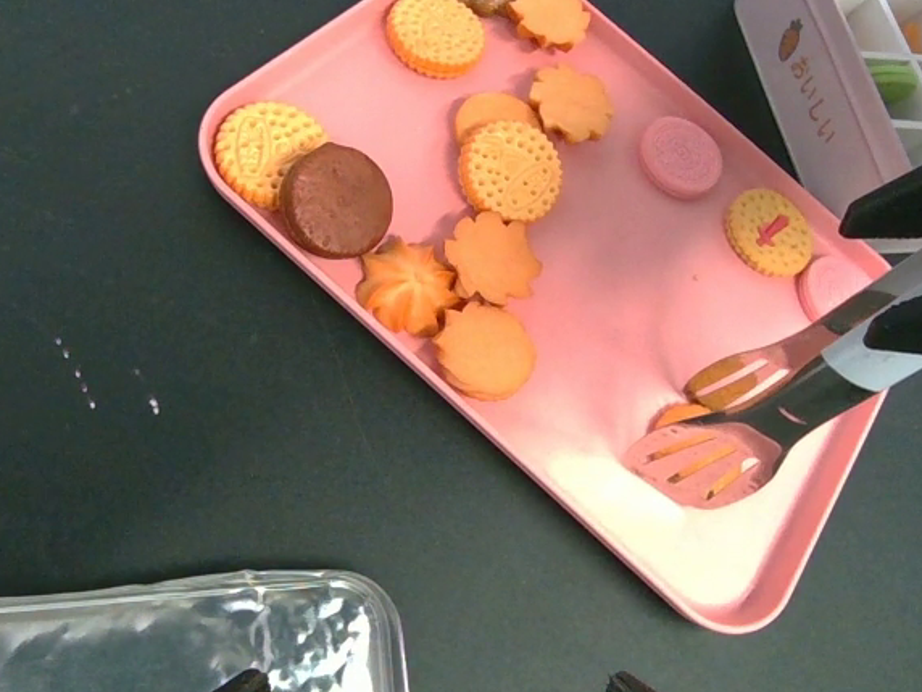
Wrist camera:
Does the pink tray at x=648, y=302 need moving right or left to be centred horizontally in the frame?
left
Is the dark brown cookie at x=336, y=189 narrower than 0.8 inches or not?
no
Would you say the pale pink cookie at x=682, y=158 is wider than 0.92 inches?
yes
